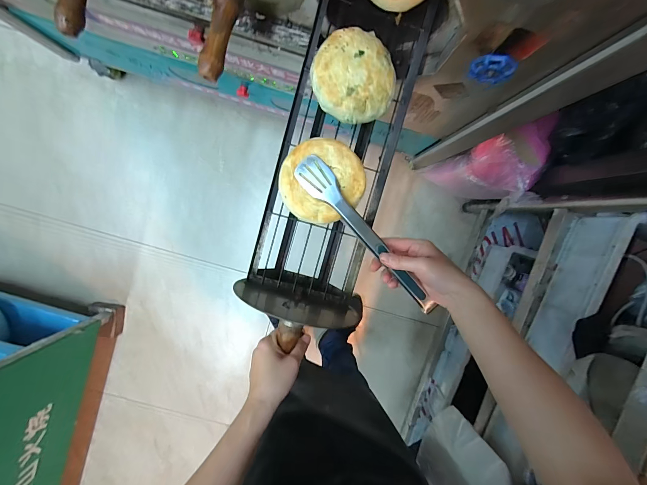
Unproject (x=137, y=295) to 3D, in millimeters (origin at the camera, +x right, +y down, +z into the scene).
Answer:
(-710, 202, 1168)

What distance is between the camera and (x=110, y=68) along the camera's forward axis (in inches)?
40.30

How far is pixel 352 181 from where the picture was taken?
42.3cm

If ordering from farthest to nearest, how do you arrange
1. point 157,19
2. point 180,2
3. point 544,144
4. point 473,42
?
point 544,144
point 157,19
point 180,2
point 473,42

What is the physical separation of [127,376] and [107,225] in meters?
0.605

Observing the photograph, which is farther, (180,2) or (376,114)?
(180,2)

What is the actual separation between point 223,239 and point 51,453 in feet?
2.914

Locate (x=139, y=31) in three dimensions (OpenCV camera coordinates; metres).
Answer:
(-0.383, -0.441, 0.639)

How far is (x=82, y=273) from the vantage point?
3.746ft

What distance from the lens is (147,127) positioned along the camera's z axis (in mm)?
1146

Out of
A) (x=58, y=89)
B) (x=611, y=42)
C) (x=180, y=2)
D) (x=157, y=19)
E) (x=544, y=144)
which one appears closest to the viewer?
(x=611, y=42)

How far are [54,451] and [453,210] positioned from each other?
1.616m

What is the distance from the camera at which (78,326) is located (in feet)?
3.143

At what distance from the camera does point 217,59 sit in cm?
41.0

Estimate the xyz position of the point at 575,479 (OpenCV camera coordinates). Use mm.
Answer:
(229, 214, 278)

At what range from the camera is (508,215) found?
96.9 cm

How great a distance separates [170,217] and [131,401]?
29.97 inches

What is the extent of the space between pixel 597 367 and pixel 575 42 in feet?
1.745

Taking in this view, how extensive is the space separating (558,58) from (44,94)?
5.021ft

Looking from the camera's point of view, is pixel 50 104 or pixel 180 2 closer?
pixel 180 2

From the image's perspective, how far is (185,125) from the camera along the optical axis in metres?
1.110

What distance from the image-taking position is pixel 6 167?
1.111m

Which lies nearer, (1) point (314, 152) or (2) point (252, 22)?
(1) point (314, 152)
